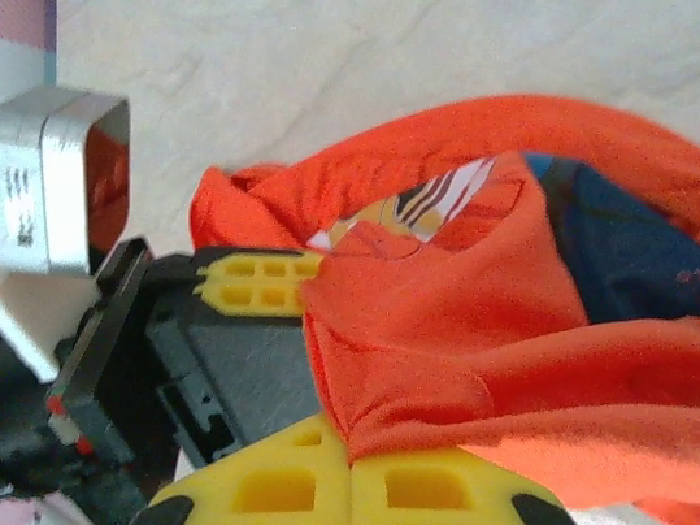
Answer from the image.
Q1. Give me the range from the camera to pixel <404, 217>.
A: 512 mm
B: 320 mm
A1. B

Q2. Which one's nearer, pixel <629, 43> or pixel <130, 312>?
A: pixel <629, 43>
B: pixel <130, 312>
A2. B

Q3. From the camera, how far is pixel <464, 463>?
A: 272 mm
B: 37 mm
C: 140 mm
D: 72 mm
A3. D

Q4. I'd like the distance from the camera to pixel <148, 499>.
A: 72 mm
B: 140 mm
A4. B

